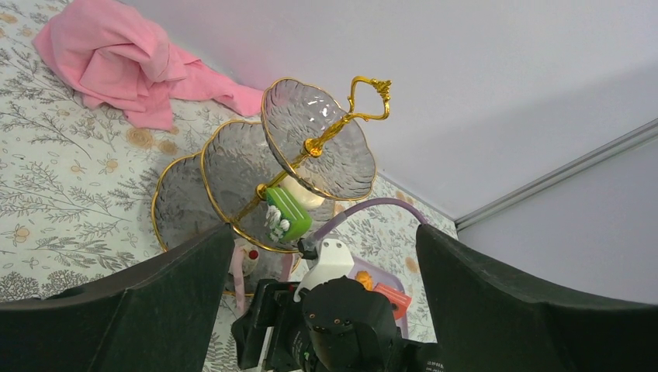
<question>In this picture, how far from the camera is the point at x=483, y=228?</question>
<answer>approx. 103.3cm</answer>
<question>How far does the point at x=483, y=228 sit from the point at x=33, y=83?</question>
<answer>approx. 108.5cm</answer>
<question>Which is the far one, the point at x=323, y=53 or the point at x=223, y=316?</question>
<answer>the point at x=323, y=53</answer>
<question>What distance is the point at x=33, y=83 from the camera at?</question>
<answer>approx. 44.0cm</answer>
<question>What distance is there between the point at x=384, y=256 and the point at x=323, y=53?</question>
<answer>approx. 44.6cm</answer>
